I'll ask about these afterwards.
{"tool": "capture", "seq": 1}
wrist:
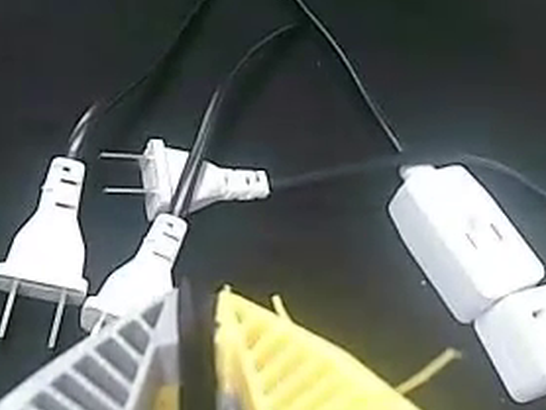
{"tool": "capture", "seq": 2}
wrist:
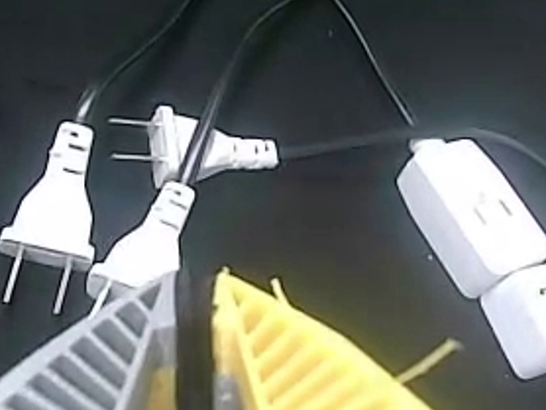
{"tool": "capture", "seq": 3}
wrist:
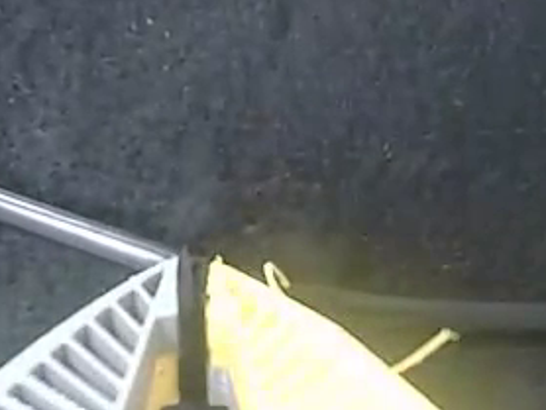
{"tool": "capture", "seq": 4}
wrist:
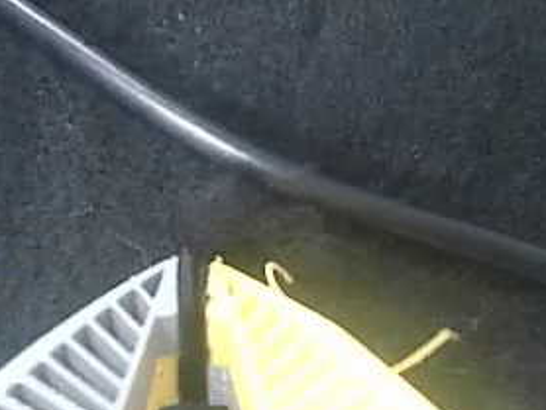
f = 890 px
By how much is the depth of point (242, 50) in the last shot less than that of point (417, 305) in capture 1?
16.0 centimetres

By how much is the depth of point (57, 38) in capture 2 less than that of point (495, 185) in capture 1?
5.0 centimetres

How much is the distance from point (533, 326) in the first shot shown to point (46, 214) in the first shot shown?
14.6 centimetres

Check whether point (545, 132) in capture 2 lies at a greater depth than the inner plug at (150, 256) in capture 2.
Yes

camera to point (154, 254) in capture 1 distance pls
24.4 centimetres

